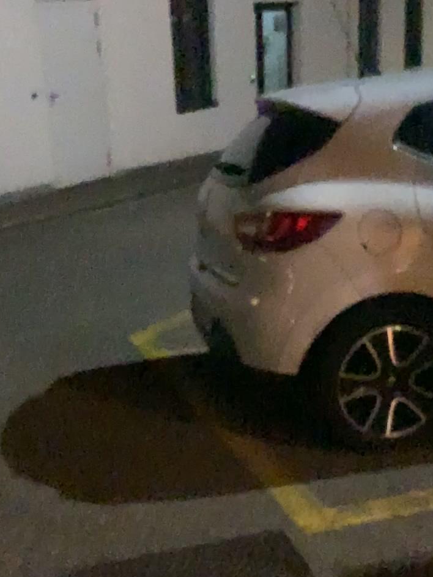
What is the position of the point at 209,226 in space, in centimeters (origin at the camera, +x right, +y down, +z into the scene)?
(-3, -25, 411)

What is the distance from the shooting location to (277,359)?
12.0ft

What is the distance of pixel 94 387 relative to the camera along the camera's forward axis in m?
4.88

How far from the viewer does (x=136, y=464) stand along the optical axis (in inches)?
152

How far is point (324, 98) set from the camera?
12.9 feet

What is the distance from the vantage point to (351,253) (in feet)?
11.8

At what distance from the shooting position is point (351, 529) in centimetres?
321

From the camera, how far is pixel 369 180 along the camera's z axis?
144 inches

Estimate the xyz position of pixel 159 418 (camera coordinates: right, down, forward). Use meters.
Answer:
(-0.26, 0.58, 4.38)

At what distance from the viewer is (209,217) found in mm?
4090

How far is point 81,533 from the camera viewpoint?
3.31 m
